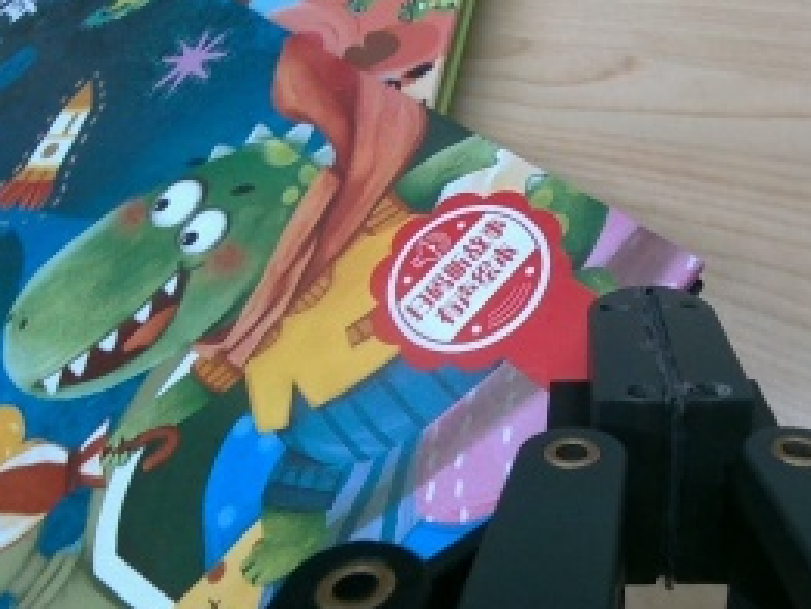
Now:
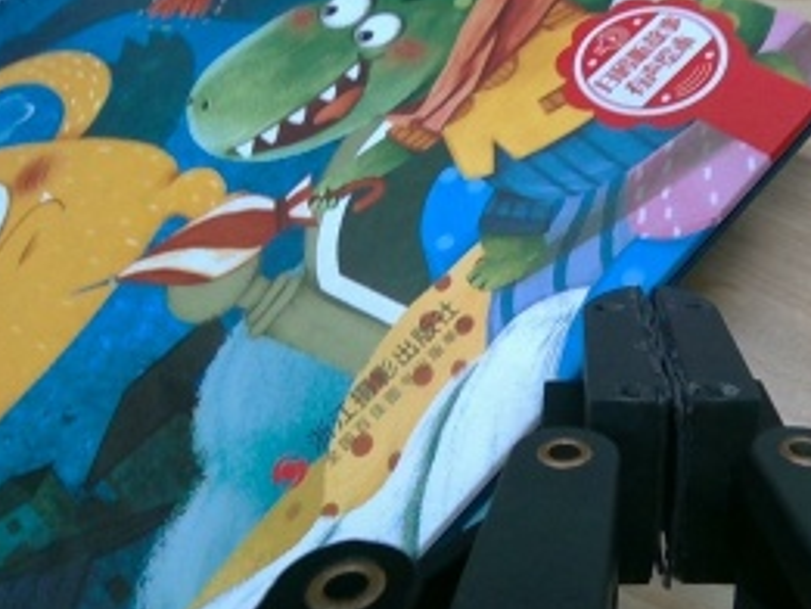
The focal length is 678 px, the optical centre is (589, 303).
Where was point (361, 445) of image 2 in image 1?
out of view
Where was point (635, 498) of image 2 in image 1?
on the gripper
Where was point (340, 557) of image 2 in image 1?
on the gripper
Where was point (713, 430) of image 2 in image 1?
on the gripper
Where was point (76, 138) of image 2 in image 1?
out of view
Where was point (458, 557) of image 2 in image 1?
on the gripper
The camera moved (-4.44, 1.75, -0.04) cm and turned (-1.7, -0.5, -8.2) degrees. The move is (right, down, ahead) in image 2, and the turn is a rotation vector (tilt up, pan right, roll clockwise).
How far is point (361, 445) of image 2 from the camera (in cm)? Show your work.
Match in image 1: out of view, so can't triangulate
Estimated depth ≈ 10.4 cm
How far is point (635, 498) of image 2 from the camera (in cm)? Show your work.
Match in image 1: it moves with the camera, so can't triangulate
Estimated depth ≈ 7.7 cm
